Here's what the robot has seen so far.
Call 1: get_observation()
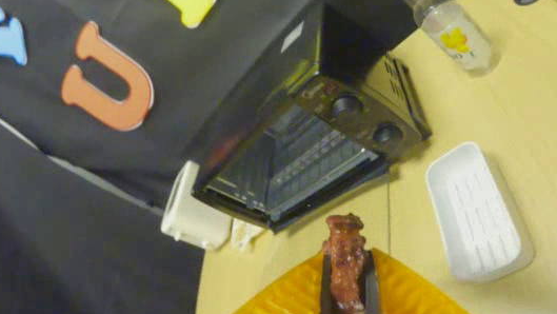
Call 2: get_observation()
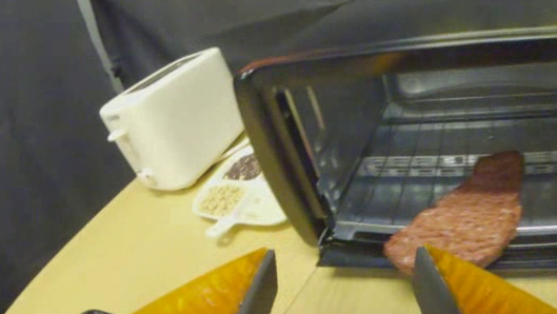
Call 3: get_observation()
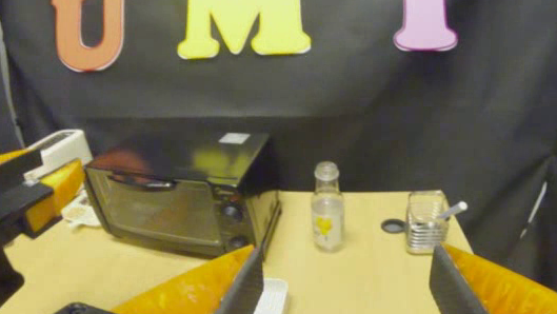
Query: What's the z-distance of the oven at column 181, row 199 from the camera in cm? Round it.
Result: 55
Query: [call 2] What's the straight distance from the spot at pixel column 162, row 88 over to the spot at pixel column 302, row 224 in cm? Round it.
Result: 31
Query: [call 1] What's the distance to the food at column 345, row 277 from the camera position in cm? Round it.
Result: 11
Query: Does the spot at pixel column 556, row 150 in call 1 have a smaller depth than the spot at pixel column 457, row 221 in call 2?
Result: Nope.
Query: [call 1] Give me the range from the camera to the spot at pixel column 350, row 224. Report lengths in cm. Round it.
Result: 14
